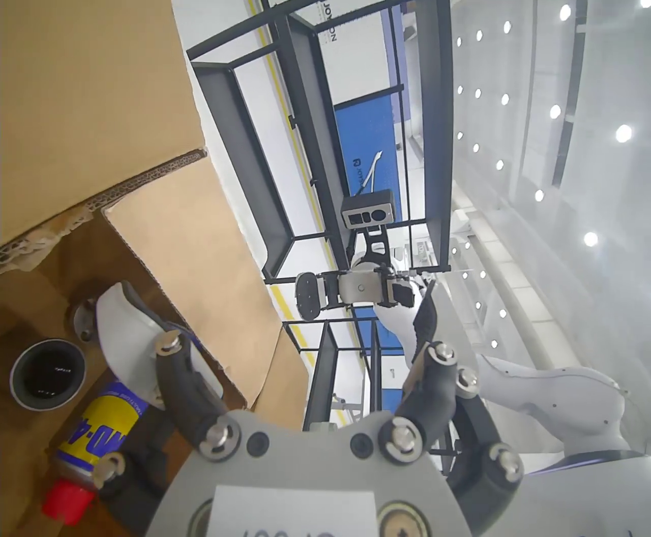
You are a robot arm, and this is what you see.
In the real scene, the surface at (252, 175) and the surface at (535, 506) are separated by 115.9 centimetres, point to point.
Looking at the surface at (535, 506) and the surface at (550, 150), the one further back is the surface at (550, 150).
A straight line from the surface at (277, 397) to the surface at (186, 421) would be 25.4 centimetres long.
